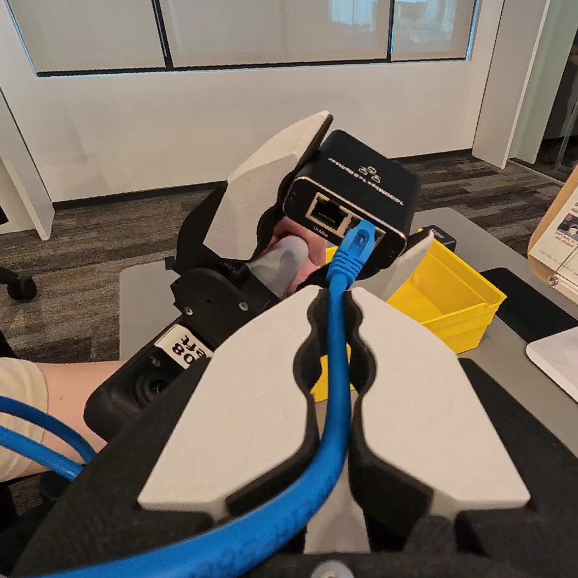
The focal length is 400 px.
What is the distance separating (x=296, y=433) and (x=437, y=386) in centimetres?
3.2

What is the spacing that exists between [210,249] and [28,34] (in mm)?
2868

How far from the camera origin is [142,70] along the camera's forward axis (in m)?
2.606

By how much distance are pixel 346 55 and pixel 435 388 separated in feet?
10.818

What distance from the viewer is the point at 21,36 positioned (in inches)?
94.04

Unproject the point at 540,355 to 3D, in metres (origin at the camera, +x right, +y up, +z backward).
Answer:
(0.371, -0.100, -0.535)

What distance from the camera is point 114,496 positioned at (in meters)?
0.067

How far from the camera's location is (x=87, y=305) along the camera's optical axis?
195.2 centimetres

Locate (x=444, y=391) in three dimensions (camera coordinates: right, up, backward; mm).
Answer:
(34, -22, -80)

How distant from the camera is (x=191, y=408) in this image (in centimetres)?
8.3

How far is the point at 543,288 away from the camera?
0.671 metres

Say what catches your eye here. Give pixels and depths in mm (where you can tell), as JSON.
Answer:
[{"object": "switch", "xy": [356, 190], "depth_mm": 167}, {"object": "yellow bin", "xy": [448, 297], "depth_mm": 610}, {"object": "blue plug", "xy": [353, 252], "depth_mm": 151}, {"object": "blue ethernet cord", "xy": [338, 349]}]

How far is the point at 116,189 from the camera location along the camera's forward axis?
2850mm

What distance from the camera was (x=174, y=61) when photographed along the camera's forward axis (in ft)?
8.641
